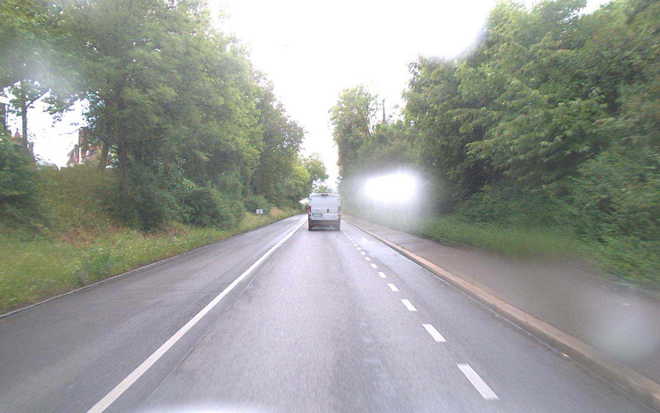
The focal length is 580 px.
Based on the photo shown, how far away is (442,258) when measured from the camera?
14749mm

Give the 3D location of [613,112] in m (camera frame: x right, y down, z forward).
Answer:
(6.25, -1.96, 12.70)

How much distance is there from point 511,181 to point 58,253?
13.1 m

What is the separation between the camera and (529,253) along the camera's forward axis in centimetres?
1216

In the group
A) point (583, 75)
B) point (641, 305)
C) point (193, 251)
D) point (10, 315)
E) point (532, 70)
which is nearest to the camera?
point (641, 305)

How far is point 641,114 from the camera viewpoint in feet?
33.2

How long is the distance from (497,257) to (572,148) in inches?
141

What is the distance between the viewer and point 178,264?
17104mm

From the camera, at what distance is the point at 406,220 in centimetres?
2855

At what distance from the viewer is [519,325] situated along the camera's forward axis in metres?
7.55

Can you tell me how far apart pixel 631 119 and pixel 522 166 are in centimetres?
431

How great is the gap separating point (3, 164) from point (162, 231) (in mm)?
9488

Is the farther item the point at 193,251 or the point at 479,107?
the point at 193,251

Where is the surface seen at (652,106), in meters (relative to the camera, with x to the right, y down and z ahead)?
(5.55, -1.63, 9.89)

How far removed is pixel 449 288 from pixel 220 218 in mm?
22801

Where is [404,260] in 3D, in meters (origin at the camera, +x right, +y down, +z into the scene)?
(2.05, 1.41, 15.95)

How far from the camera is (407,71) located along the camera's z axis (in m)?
22.8

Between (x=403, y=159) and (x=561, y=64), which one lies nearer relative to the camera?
(x=561, y=64)

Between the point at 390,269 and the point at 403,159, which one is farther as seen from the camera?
the point at 403,159

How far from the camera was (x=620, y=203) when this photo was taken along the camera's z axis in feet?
31.9

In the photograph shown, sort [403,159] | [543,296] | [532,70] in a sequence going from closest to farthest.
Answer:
[543,296], [532,70], [403,159]

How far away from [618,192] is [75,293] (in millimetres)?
10477

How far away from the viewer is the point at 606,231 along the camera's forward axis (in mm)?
10472
